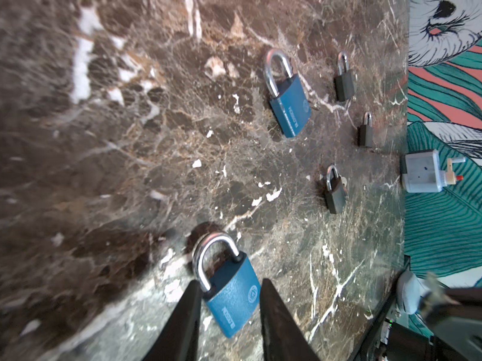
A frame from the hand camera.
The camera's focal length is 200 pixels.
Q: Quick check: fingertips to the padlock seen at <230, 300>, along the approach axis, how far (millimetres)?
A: 18 millimeters
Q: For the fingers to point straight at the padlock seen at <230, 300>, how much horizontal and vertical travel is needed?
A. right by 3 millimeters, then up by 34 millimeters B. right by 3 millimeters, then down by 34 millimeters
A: B. right by 3 millimeters, then down by 34 millimeters
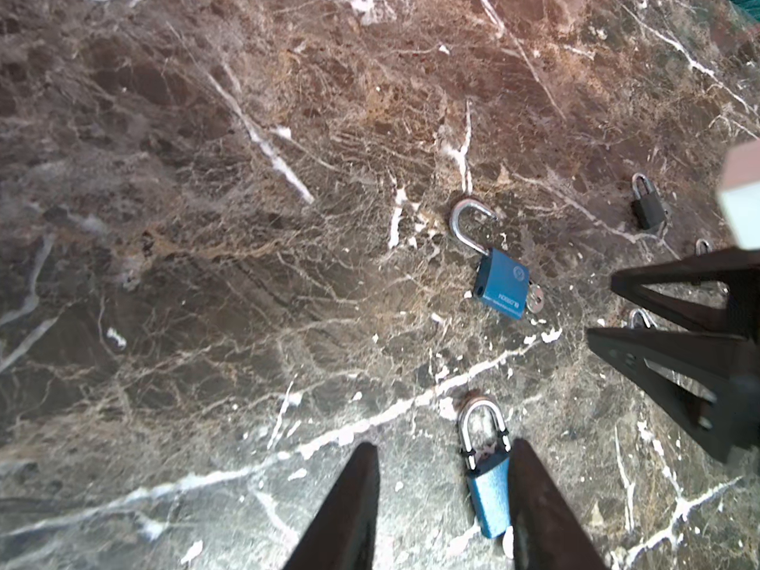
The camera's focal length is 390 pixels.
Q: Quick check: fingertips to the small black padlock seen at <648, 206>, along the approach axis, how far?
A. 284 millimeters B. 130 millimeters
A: A. 284 millimeters
